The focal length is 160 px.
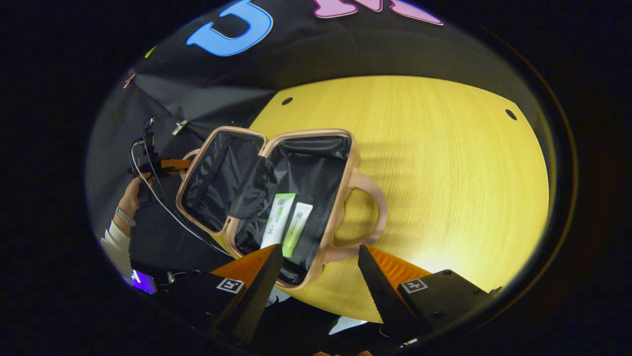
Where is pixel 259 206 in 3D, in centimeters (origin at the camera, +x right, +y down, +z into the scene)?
(-13.7, 6.5, 35.3)

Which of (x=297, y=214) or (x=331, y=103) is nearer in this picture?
(x=297, y=214)

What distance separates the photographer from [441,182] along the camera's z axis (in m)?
0.22

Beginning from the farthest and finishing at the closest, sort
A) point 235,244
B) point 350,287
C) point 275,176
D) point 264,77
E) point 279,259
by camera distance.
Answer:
point 264,77 → point 275,176 → point 235,244 → point 350,287 → point 279,259

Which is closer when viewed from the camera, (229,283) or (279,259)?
(229,283)

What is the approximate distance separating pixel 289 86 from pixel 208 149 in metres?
0.47

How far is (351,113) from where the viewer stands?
390 millimetres

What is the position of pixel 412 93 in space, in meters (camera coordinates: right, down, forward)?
(0.277, -0.293, 0.326)

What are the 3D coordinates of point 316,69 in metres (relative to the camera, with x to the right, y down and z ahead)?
(-0.003, -0.467, 0.437)

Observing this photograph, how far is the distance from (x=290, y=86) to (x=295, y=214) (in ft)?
2.07

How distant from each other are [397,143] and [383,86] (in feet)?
0.88

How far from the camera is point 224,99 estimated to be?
600mm

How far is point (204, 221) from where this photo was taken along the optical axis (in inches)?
14.32

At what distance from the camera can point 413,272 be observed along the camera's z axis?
7.7cm

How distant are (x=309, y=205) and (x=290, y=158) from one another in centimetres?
16.5

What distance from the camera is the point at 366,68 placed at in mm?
381

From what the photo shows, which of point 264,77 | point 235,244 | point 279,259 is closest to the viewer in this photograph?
point 279,259

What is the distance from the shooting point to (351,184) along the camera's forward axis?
0.24 m

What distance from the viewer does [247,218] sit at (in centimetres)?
32.5

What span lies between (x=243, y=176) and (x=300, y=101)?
1.301 feet

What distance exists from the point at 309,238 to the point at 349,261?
3.48 inches

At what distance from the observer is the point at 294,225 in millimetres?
293

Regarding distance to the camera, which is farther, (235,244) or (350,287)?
(235,244)
